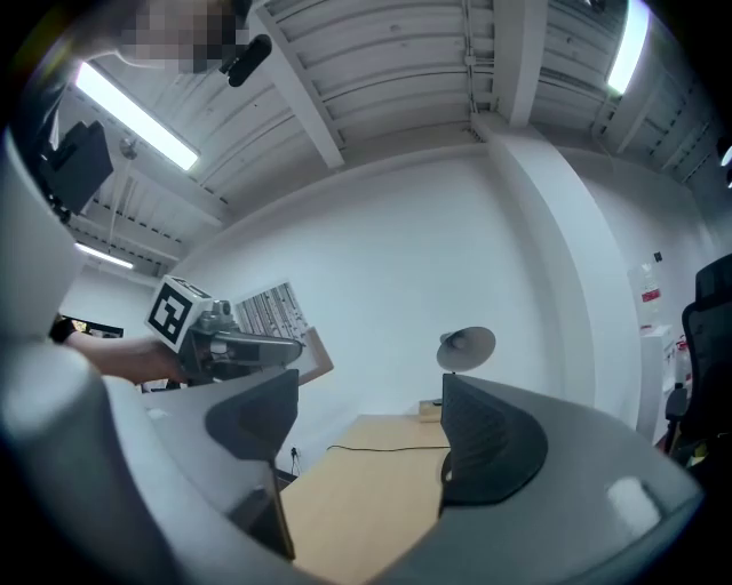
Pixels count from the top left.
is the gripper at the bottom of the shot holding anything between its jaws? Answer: no, its jaws are open with nothing between them.
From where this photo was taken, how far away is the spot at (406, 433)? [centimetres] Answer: 64.5 cm
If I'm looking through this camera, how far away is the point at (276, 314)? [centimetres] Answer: 21.0 cm
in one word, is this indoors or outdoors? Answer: indoors
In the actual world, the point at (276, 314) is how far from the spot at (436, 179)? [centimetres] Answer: 144.5 cm
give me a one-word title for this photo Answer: gripper
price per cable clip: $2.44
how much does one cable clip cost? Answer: one cable clip costs $2.44.
